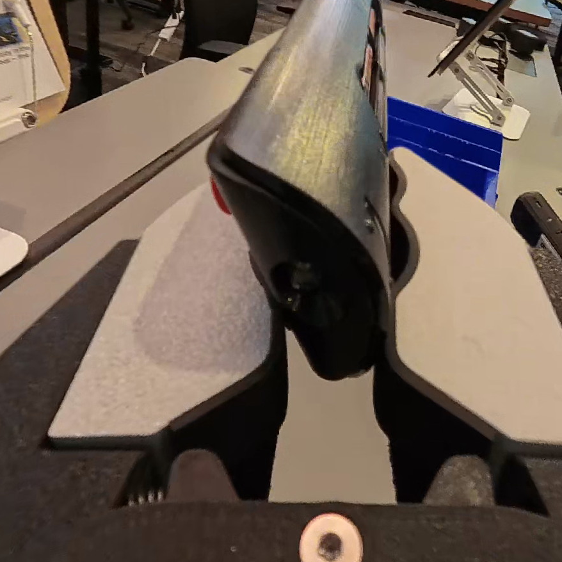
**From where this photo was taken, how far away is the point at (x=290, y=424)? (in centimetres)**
approximately 40.0cm

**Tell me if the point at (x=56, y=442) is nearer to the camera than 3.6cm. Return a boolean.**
false

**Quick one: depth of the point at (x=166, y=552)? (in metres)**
approximately 0.056m

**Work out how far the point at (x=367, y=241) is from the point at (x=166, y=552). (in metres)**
approximately 0.042m

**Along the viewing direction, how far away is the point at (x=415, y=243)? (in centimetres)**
approximately 9.4cm

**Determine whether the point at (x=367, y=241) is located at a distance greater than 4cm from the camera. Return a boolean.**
true

